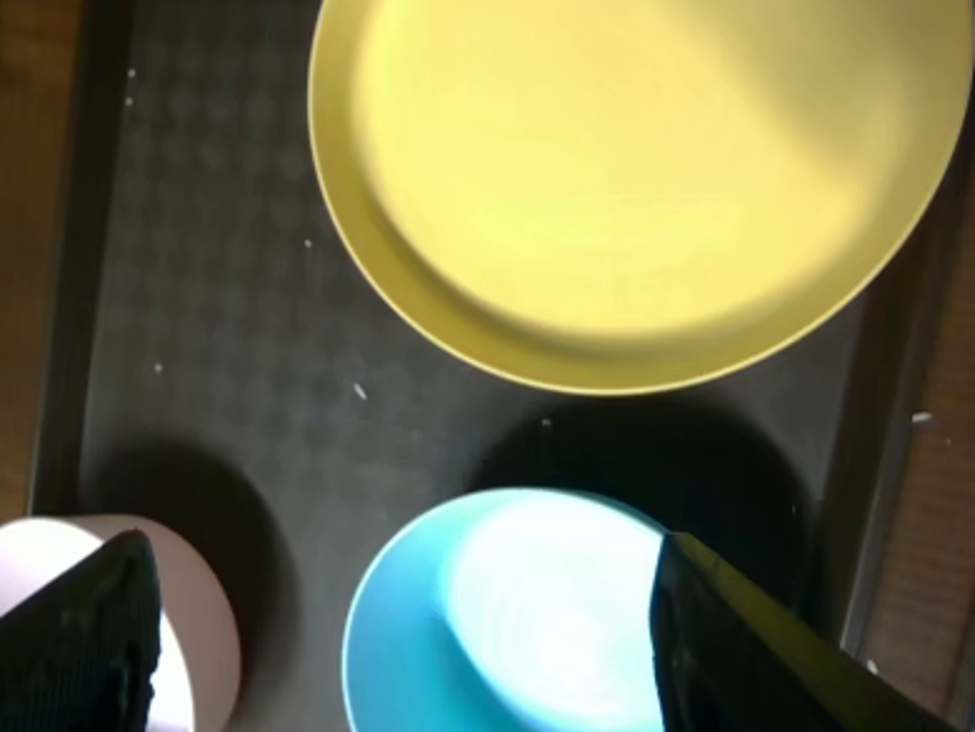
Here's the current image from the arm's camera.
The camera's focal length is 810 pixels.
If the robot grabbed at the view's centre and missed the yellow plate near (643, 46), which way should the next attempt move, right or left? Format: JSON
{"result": "right"}
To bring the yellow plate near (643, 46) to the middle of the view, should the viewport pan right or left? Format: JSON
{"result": "right"}
